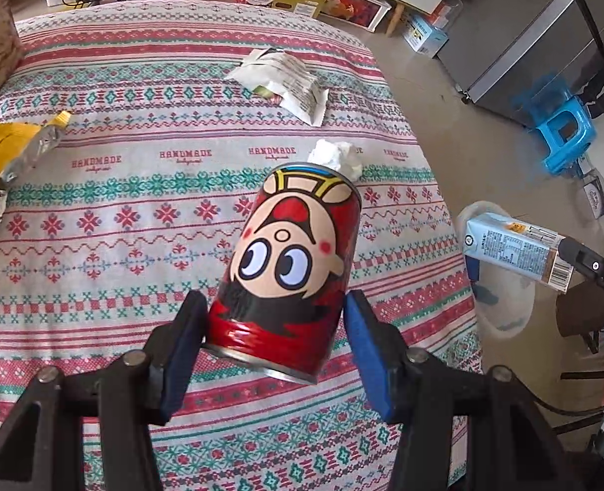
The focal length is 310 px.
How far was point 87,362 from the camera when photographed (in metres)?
0.140

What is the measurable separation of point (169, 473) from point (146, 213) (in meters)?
0.172

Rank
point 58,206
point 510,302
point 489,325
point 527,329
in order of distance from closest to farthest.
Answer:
1. point 58,206
2. point 489,325
3. point 510,302
4. point 527,329

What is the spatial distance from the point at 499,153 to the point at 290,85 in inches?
49.97

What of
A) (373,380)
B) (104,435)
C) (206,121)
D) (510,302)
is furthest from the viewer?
(510,302)

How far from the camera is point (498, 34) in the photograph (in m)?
0.842

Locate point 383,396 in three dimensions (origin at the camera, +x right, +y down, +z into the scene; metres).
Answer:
(0.023, 0.041, 0.073)

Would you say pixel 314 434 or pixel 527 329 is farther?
pixel 527 329

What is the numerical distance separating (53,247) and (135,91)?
148mm

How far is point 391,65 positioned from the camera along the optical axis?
0.983 m

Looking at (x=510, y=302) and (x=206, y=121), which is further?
(x=510, y=302)

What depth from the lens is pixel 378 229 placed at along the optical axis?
0.828 feet

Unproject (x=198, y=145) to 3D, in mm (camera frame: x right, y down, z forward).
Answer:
(-79, -77, 216)

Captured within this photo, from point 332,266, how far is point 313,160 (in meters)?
0.128

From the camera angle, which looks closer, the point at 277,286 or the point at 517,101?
the point at 277,286

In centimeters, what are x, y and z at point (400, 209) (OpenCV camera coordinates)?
(9.1, -3.2, 27.1)

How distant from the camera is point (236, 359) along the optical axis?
95 mm

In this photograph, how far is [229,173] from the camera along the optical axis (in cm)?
21.8

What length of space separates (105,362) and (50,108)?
20.3cm

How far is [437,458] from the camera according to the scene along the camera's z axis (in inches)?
1.87

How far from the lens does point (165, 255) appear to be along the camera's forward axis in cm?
18.2

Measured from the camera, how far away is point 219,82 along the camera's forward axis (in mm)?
243

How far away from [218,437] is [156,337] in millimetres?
115
